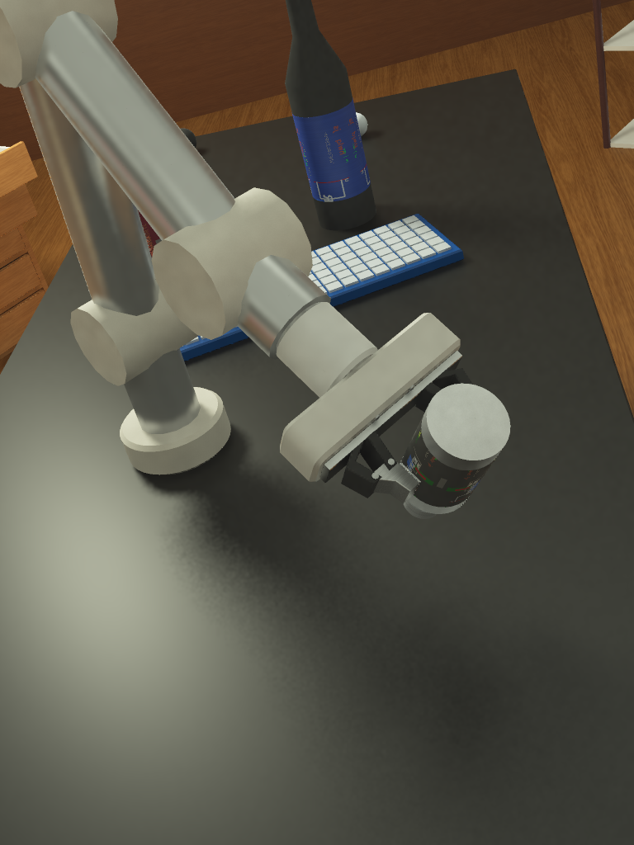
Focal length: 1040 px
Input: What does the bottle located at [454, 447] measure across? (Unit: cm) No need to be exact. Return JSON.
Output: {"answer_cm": 5}
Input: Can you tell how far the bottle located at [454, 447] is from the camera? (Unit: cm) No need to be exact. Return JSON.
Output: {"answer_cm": 63}
